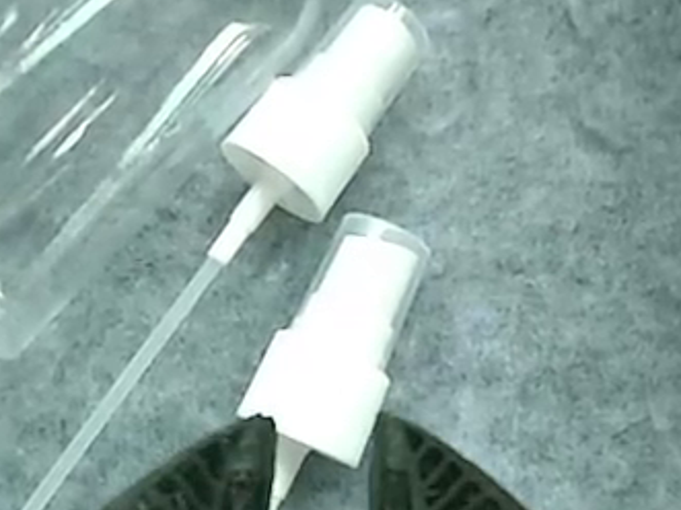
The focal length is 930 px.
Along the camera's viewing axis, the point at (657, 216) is 17 centimetres out.
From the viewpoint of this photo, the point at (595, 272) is 17 centimetres away.
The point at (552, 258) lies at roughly 17 centimetres from the camera.
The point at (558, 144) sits 18 centimetres from the camera.
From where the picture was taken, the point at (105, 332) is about 18 centimetres away.
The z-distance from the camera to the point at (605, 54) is 18 centimetres.
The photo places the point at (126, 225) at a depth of 18 centimetres.
